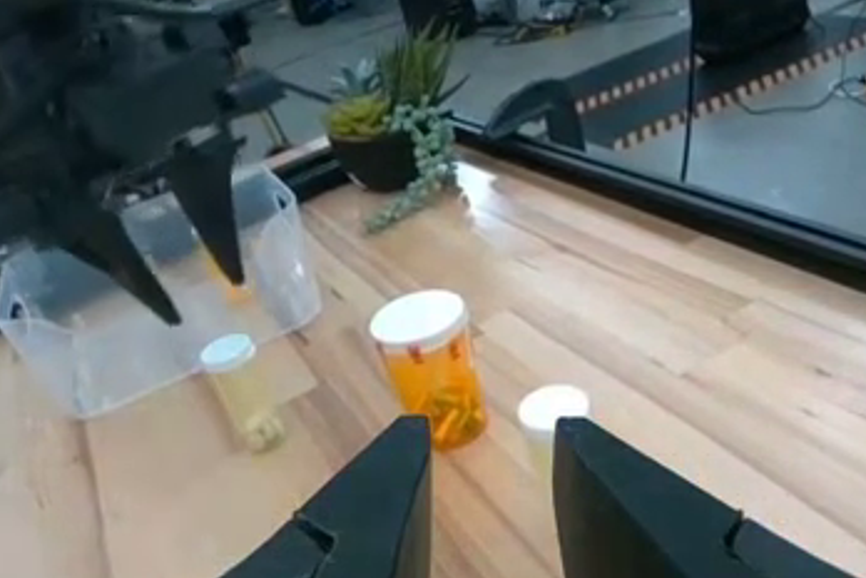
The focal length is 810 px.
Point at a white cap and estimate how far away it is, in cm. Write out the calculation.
Position in the image: (416, 320)
Opposite edges: (369, 330), (467, 313)
Apparent size = √((467 − 369)² + (330 − 313)²) = 99 px
Actual size ≈ 4.7 cm
Depth = focal length × actual size ÷ apparent size = 810 × 4.7 ÷ 99 = 38.5 cm
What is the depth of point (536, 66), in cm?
400.0
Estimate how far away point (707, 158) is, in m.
2.731
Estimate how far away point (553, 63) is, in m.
3.965
